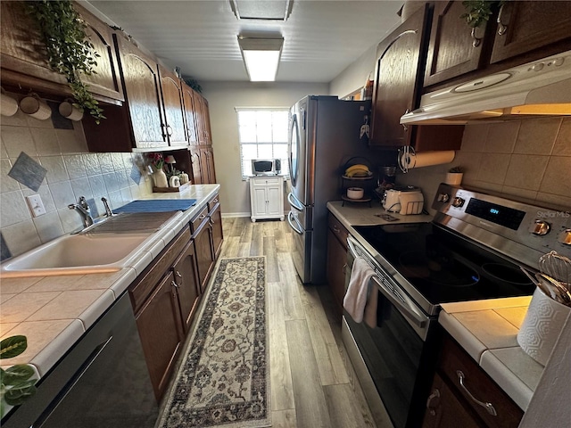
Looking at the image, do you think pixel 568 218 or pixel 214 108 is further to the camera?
pixel 214 108

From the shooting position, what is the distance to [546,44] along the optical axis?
70 centimetres

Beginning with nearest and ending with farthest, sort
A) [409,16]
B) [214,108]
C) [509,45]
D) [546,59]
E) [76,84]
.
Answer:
1. [546,59]
2. [509,45]
3. [76,84]
4. [409,16]
5. [214,108]

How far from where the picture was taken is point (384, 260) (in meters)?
1.07

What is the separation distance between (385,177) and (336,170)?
457mm

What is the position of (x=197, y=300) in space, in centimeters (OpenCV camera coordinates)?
(-76, 75, 203)

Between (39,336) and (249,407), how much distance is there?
1121 millimetres

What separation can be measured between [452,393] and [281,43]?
2805 mm

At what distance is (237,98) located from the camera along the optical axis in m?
4.07

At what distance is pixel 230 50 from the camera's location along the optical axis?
2.60 meters

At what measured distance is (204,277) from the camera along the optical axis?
2279 millimetres

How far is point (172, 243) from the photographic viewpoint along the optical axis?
145 centimetres

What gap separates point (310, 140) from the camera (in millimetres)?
1948

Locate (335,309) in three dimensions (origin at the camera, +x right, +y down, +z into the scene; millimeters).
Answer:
(433, 839, 2043)

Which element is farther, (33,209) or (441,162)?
(441,162)

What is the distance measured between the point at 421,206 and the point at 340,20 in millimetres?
1703

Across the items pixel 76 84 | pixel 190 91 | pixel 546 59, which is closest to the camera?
pixel 546 59

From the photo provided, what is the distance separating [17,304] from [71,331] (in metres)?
0.29

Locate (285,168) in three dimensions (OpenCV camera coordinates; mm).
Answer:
(9, -895, 4551)

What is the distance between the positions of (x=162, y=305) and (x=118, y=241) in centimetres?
44

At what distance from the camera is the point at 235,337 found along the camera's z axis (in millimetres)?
1787

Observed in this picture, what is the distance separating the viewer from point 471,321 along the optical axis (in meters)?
0.69

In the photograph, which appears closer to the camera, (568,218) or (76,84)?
(568,218)
